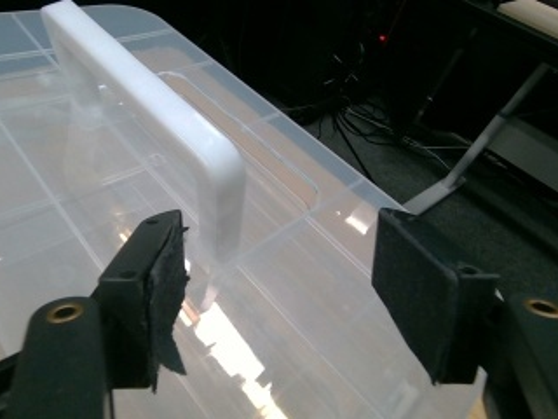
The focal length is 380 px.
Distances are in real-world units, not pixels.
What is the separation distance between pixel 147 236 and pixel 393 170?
5.656 feet

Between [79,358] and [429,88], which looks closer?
[79,358]

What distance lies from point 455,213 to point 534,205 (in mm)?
474

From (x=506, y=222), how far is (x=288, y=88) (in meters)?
1.103

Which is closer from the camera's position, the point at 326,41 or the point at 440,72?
the point at 326,41

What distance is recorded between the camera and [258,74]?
1.741 m

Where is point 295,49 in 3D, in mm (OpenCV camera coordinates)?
(69, -692, 1648)

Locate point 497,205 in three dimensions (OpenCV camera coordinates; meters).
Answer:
(0.959, -0.020, 1.743)

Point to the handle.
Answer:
(168, 131)

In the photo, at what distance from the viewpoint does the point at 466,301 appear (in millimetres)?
72

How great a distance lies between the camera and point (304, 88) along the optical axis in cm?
172.5

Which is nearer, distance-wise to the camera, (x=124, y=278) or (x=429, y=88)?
(x=124, y=278)

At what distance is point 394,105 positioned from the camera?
184.4 cm

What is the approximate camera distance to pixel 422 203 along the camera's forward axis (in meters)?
1.559

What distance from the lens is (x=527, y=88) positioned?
1.349 metres

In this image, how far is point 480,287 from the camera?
0.071 m

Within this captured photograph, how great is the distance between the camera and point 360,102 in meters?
2.052

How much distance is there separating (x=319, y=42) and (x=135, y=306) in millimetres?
1687

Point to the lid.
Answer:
(20,175)
